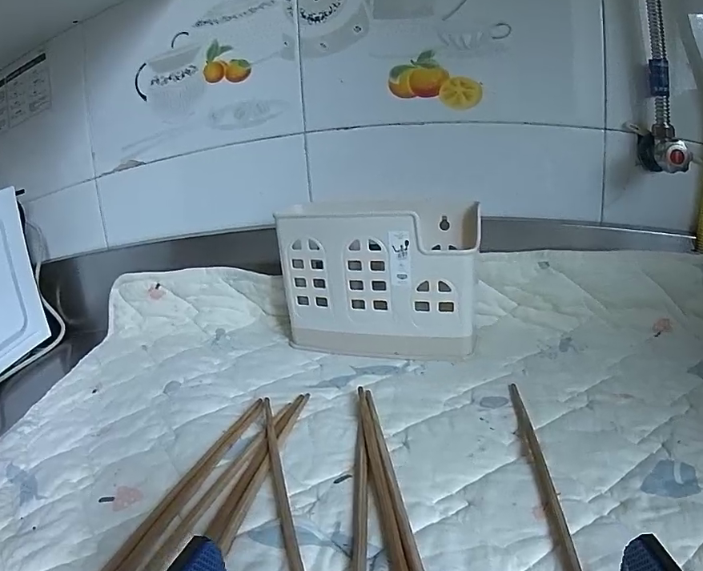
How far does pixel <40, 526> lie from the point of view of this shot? 28.3 cm.
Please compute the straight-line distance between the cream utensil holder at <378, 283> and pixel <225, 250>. 23.6 cm.
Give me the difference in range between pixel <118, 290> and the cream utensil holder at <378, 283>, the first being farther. 18.9 cm.
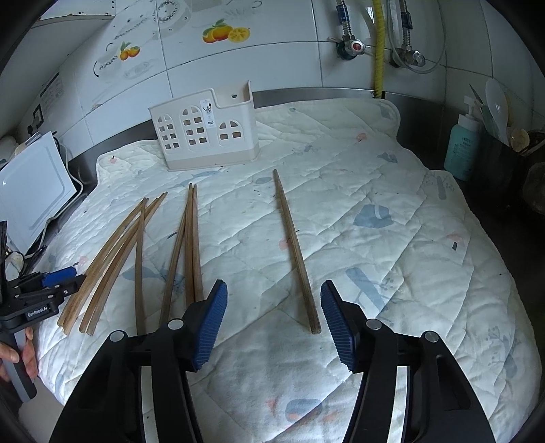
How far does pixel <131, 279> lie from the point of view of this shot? 17.9 cm.
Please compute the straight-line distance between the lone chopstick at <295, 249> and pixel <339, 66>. 39.5 cm.
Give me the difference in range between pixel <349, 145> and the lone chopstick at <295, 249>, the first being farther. 18.1 cm.
